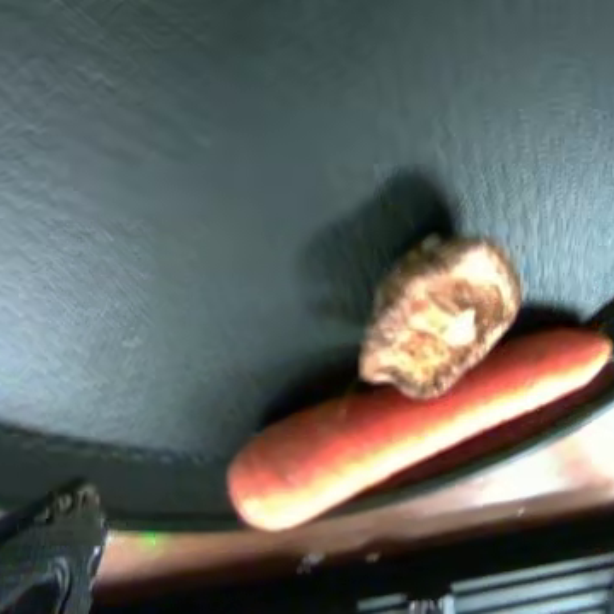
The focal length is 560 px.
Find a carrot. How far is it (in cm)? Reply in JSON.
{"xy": [323, 454], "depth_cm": 17.6}
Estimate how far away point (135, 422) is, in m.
0.187
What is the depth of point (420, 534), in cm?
24.9
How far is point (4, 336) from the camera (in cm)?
16.2
